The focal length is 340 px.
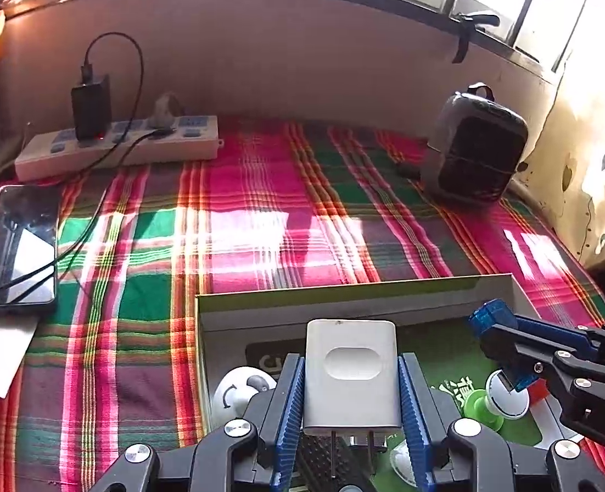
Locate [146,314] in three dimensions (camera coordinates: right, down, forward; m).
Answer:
(-0.104, 0.042, 0.205)

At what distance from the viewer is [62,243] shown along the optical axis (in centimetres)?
23.7

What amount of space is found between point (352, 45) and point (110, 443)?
509mm

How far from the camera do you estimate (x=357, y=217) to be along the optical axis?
0.33 meters

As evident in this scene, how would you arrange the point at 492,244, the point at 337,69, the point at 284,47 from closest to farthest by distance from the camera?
the point at 492,244 < the point at 284,47 < the point at 337,69

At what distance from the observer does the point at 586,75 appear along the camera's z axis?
1.234 ft

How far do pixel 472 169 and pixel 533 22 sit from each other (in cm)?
44.2

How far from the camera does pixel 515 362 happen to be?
0.14 m

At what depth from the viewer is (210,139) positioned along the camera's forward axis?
35.2cm

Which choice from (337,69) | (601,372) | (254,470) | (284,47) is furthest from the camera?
(337,69)

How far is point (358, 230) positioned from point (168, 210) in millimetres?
175

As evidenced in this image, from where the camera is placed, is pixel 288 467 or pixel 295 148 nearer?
pixel 288 467

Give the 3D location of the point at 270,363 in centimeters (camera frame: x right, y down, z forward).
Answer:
(-2.0, 7.0, 19.4)

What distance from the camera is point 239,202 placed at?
311 mm

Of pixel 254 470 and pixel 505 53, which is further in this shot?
pixel 505 53

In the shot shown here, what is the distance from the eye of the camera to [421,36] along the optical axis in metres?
0.41

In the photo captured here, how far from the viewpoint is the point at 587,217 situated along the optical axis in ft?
1.47

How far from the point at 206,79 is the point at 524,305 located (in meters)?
0.46

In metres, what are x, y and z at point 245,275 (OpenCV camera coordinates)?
(-0.042, 0.021, 0.245)

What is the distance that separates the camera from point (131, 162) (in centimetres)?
33.2

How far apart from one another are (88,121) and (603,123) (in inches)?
30.18

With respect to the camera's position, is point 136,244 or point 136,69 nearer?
point 136,244

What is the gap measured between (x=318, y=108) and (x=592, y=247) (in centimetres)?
52.9
